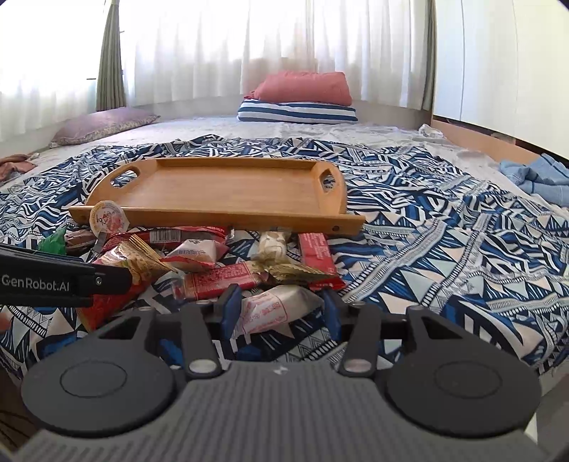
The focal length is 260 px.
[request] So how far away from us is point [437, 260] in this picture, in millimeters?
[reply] Point [437, 260] sits about 242 millimeters away.
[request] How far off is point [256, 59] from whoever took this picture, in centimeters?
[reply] About 152.7 centimeters.
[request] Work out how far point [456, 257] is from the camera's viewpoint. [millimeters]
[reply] Maybe 239 millimeters.
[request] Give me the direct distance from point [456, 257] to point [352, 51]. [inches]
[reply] approx 69.1 inches
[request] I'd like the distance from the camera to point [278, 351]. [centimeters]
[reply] That's 15.3 centimeters.
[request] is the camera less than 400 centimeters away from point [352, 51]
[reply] Yes.
